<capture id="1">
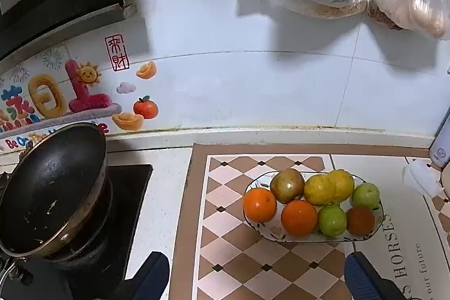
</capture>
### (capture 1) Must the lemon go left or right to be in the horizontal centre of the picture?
left

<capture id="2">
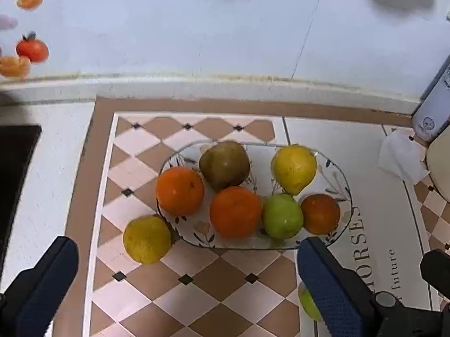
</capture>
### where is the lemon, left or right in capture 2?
left

